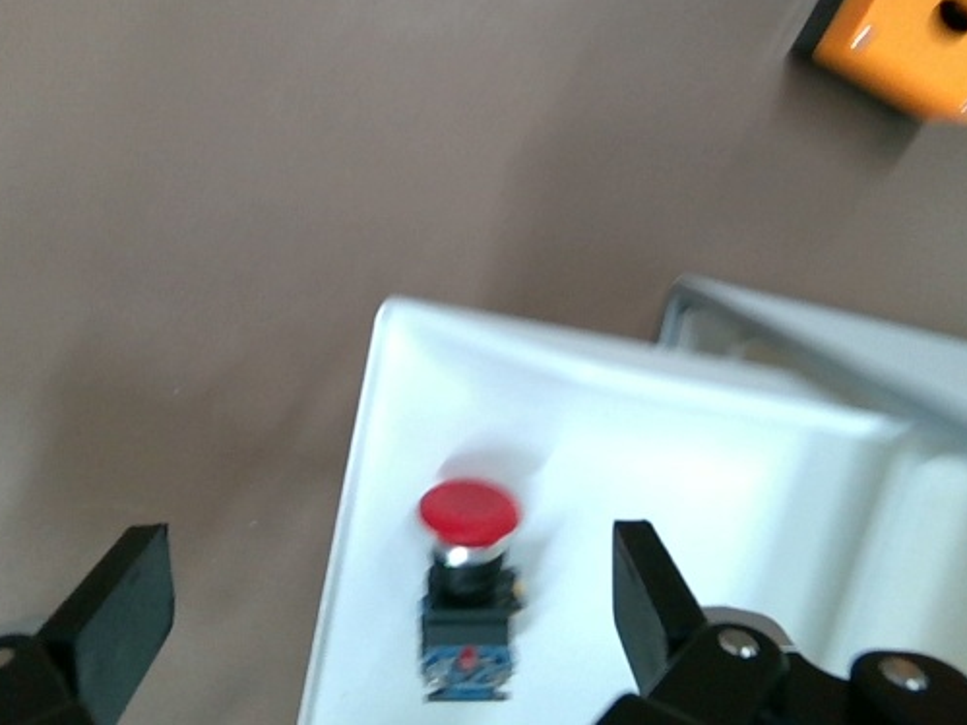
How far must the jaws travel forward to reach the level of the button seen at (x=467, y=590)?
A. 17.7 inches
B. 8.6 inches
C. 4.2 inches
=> C. 4.2 inches
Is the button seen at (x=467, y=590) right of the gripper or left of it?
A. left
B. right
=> B. right
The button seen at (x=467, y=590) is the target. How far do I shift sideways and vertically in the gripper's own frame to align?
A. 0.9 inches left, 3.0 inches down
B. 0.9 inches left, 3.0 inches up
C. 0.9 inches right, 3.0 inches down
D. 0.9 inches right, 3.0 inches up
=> C. 0.9 inches right, 3.0 inches down
